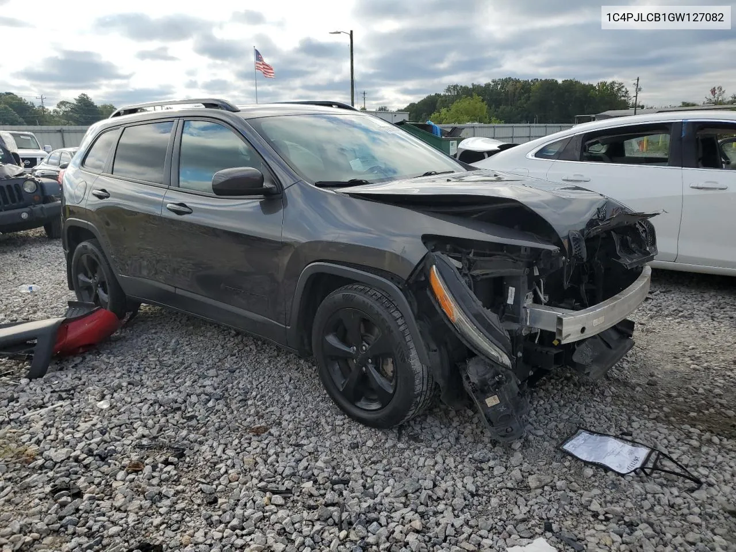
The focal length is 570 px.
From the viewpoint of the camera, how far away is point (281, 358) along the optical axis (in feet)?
13.8

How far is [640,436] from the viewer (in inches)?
120

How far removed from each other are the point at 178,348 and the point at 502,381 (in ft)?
9.07

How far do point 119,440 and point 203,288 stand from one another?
1.09 m

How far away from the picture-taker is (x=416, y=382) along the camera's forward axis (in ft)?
9.21

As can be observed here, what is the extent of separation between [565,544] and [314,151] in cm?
251

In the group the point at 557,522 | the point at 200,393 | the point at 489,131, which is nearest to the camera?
the point at 557,522

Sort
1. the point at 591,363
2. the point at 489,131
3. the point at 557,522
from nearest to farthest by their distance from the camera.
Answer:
the point at 557,522 → the point at 591,363 → the point at 489,131

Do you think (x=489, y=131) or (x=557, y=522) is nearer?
(x=557, y=522)

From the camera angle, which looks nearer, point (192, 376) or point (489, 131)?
point (192, 376)

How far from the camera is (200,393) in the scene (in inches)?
146

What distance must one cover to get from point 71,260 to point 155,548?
3.51 metres

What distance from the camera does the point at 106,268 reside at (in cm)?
471

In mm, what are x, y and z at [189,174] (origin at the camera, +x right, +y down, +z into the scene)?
(-1225, -697, 3895)

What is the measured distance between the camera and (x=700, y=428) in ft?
10.2

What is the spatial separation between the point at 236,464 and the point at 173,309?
65.7 inches

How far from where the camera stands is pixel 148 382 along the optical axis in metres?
3.90

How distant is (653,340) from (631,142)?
7.50 feet

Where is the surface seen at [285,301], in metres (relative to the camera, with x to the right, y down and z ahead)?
(-0.48, 0.15, 3.32)

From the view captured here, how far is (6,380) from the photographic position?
3.92m

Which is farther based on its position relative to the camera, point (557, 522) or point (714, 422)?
point (714, 422)

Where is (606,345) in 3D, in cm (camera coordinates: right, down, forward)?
(141, 41, 334)

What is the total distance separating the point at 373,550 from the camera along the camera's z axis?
91.6 inches
